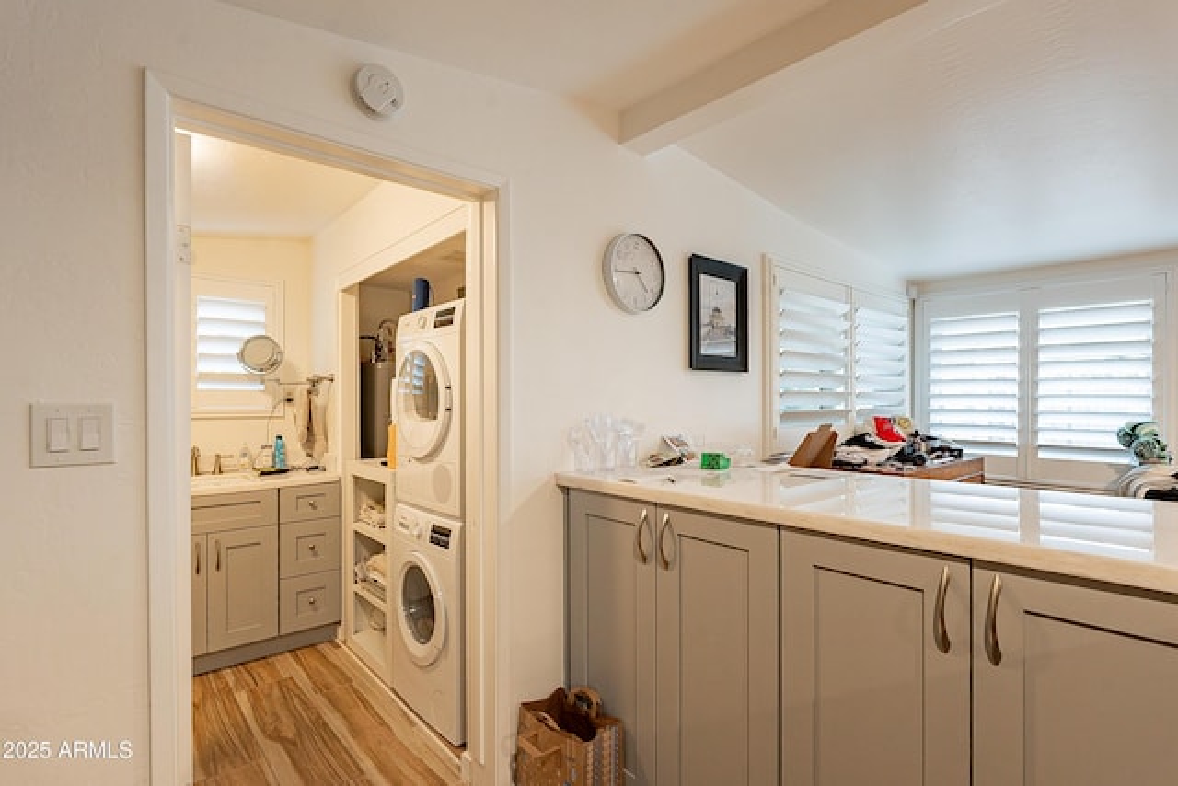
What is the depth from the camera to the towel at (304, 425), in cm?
349.2
